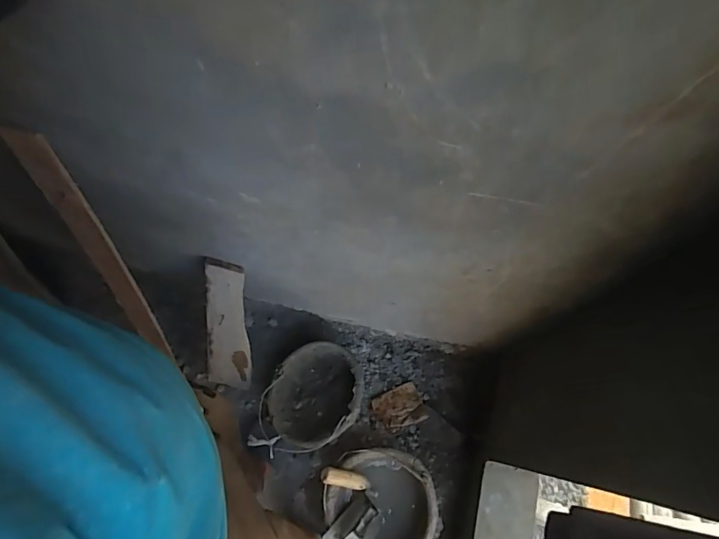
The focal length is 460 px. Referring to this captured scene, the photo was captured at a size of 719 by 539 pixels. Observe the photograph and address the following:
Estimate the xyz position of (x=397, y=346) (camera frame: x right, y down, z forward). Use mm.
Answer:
(112, 223, 1311)

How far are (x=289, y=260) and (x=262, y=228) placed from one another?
13.1 cm

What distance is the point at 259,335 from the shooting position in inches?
53.22

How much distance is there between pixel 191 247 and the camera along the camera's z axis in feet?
2.820

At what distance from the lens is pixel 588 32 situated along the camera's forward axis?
0.241 meters

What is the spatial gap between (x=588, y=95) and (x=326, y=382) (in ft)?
3.336

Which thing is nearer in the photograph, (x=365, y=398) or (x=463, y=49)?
(x=463, y=49)

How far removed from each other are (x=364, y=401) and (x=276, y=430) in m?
0.246

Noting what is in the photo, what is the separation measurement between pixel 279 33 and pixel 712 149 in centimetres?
29.5

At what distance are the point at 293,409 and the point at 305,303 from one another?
288 millimetres

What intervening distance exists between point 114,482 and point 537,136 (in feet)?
1.138

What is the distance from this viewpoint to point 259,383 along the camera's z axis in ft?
4.394

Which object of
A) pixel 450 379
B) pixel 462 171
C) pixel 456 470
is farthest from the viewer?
pixel 450 379

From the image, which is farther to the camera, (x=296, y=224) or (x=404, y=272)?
(x=404, y=272)

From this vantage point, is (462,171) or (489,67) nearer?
(489,67)

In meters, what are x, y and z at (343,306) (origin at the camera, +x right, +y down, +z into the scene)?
(-0.034, 0.082, 1.016)

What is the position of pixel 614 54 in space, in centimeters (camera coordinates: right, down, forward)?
(14.3, -12.0, 24.9)

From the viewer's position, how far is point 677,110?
272 millimetres

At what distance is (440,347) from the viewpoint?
50.39 inches

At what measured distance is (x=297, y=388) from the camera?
46.36 inches

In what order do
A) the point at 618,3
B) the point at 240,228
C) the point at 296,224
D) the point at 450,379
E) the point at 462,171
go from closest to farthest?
the point at 618,3, the point at 462,171, the point at 296,224, the point at 240,228, the point at 450,379

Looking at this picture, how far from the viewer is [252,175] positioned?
19.31 inches

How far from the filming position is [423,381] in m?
1.274
